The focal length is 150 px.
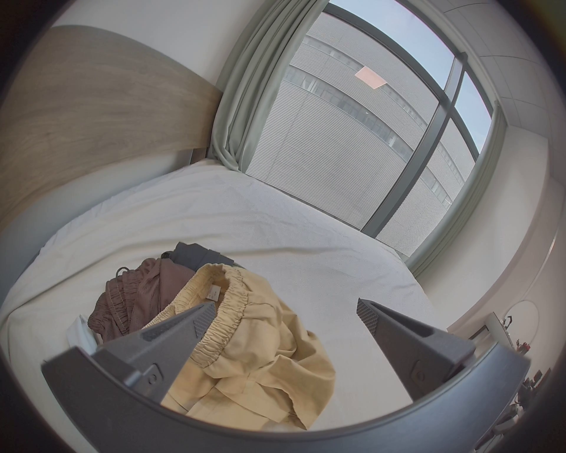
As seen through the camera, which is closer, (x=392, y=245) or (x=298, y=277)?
(x=298, y=277)

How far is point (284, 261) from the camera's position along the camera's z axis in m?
0.504

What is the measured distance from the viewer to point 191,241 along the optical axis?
378mm

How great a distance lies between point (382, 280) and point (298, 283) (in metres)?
0.583

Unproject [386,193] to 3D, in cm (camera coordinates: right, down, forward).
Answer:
(101.0, -32.2, 130.1)

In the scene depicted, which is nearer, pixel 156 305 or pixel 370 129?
pixel 156 305

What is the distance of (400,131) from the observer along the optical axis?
1000mm

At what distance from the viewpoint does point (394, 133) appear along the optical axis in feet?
3.336

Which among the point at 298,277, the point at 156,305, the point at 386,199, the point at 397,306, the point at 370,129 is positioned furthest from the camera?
the point at 386,199

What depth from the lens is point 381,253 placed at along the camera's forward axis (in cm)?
109.5

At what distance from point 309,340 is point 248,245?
1.079 feet

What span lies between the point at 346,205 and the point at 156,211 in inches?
54.66

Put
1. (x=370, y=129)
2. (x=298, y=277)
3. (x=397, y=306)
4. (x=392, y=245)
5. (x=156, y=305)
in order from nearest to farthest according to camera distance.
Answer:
1. (x=156, y=305)
2. (x=298, y=277)
3. (x=397, y=306)
4. (x=370, y=129)
5. (x=392, y=245)

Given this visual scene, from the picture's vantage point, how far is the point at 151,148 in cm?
45.4

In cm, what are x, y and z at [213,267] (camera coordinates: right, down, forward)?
(-12.0, 7.2, 24.8)

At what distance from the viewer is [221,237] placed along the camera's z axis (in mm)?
451

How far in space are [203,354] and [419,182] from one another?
1780 mm

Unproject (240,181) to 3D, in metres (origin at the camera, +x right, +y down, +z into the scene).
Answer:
(-0.263, -0.280, 0.906)

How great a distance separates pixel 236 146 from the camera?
94.6cm

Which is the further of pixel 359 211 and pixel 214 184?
pixel 359 211

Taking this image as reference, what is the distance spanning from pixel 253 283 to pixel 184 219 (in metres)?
0.346

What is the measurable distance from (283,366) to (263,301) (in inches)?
4.42

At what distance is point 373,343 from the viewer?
361 mm
